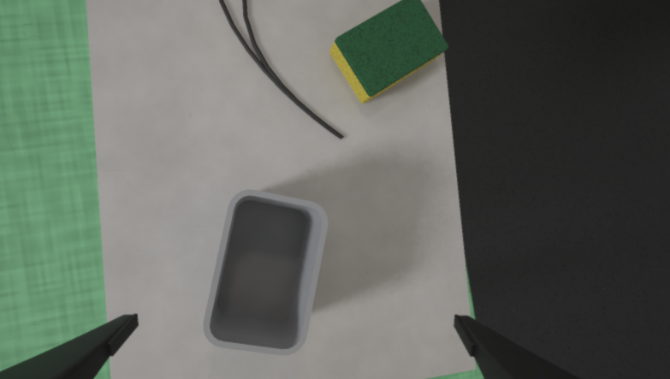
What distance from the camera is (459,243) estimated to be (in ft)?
1.399

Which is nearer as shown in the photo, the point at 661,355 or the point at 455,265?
the point at 455,265

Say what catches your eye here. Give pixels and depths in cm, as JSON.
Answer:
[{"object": "bin", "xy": [265, 274], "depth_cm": 38.1}, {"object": "sponge", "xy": [388, 47], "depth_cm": 39.0}]

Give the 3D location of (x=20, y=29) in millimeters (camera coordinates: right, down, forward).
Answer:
(-265, -135, 355)

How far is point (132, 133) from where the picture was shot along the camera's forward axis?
0.368m

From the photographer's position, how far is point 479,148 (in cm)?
132.0

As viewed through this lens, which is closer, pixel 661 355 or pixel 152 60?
pixel 152 60

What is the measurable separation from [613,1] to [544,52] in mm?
345

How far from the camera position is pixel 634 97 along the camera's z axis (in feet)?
4.780

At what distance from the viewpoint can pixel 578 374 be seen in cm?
134.3

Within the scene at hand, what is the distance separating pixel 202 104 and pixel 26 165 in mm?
151

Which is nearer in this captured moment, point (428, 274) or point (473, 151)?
point (428, 274)

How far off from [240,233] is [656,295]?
5.241 feet

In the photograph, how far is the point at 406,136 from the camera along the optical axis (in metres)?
0.422

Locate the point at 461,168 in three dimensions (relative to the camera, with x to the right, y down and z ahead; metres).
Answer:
(0.389, -0.065, 1.303)

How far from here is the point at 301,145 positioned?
399 mm

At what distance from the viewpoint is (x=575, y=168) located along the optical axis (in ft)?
4.558

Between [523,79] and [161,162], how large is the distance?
1297 mm
